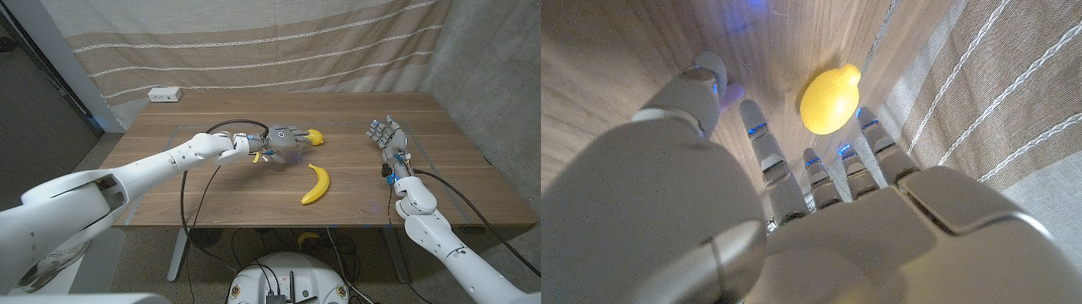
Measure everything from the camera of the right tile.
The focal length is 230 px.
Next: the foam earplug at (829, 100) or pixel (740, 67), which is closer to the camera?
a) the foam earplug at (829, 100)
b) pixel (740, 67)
b)
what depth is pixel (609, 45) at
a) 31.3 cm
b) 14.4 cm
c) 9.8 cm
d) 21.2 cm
c)
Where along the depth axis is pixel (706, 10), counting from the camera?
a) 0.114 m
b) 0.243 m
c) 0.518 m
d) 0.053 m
a)
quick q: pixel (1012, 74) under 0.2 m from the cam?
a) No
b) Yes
a)
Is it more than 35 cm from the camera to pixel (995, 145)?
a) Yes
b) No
a)
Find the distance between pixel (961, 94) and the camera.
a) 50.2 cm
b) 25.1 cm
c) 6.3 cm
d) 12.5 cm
a)
